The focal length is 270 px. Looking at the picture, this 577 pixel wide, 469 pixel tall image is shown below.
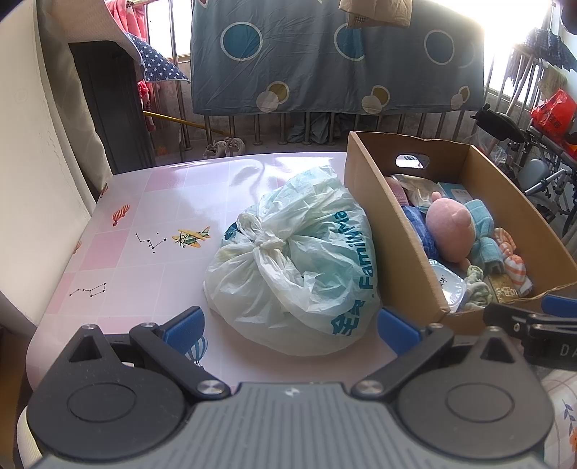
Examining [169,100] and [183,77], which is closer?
[183,77]

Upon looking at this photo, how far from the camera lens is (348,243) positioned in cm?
29.2

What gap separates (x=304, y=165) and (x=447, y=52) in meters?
1.309

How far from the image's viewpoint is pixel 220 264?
316 millimetres

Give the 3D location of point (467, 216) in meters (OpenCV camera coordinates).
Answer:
(0.254, -0.042, 0.325)

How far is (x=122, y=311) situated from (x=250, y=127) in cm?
140.6

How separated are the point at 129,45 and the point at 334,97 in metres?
1.116

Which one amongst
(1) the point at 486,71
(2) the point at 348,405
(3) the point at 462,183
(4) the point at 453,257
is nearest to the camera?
(2) the point at 348,405

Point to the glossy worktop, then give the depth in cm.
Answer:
(152, 217), 46.5 cm

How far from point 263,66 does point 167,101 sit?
0.617m

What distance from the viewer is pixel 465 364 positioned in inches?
2.40

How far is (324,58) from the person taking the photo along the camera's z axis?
1128mm

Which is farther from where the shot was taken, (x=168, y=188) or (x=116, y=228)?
(x=168, y=188)

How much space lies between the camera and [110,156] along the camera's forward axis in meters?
0.616

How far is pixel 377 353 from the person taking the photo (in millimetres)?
282

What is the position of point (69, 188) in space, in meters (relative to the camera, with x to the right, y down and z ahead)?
(-0.448, -0.117, 0.398)

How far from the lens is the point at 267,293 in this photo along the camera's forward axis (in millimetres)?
276

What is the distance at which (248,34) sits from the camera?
1.017m
